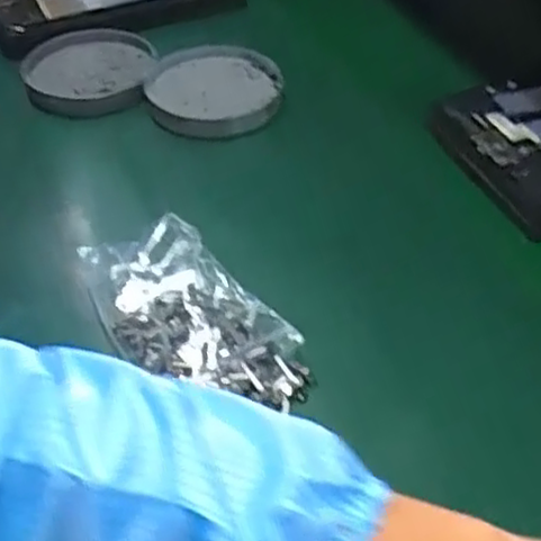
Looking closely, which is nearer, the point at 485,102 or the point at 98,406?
the point at 98,406

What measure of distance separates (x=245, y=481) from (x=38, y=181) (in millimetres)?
405

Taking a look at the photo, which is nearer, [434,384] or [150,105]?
[434,384]

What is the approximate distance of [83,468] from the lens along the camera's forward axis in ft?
0.991

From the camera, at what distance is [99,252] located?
52.2cm

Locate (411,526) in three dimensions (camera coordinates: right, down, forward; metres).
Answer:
(0.058, 0.106, 0.330)

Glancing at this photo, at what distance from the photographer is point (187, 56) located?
71.2cm

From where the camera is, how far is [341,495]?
1.081ft

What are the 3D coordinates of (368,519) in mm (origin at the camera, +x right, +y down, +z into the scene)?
(40, 102, 328)

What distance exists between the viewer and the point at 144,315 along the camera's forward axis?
48.7 cm

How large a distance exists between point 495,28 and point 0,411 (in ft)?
4.349

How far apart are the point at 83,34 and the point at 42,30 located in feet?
0.142

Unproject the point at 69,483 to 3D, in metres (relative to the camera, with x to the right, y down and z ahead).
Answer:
(-0.078, 0.082, 0.302)

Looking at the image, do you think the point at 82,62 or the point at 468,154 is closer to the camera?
the point at 468,154

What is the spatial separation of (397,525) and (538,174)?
340 mm

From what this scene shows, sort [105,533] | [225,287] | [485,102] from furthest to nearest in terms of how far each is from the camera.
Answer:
[485,102] > [225,287] > [105,533]

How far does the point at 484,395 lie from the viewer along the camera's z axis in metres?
0.583

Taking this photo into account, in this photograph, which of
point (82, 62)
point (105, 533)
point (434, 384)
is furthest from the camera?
point (82, 62)

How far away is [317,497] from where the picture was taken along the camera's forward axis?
0.323m

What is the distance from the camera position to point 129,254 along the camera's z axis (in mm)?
520

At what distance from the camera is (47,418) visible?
12.28 inches

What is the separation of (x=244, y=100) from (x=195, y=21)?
0.168 meters

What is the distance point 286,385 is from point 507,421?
210 millimetres
